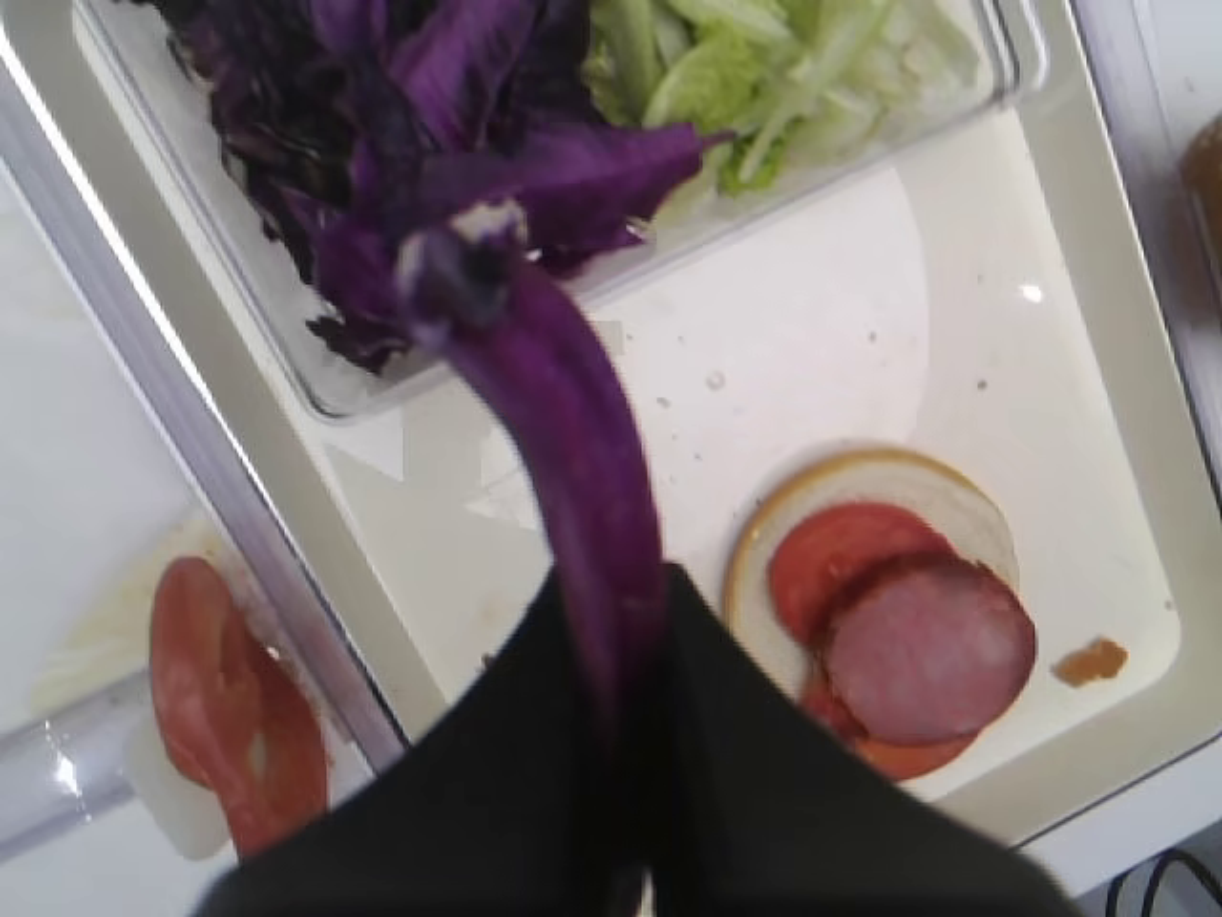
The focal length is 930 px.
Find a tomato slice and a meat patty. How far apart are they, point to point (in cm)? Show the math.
Tomato slice: at (235, 721), depth ≈ 23.2 cm
Meat patty: at (930, 639), depth ≈ 26.7 cm
Offset across the image ≈ 18.3 cm
Depth offset = 26.7 − 23.2 = 3.5 cm
Total distance = √(offset across the image² + depth offset²) = √(18.3² + 3.5²) = 18.6 cm
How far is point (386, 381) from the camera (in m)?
0.27
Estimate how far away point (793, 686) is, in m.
0.29
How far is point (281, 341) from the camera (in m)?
0.26
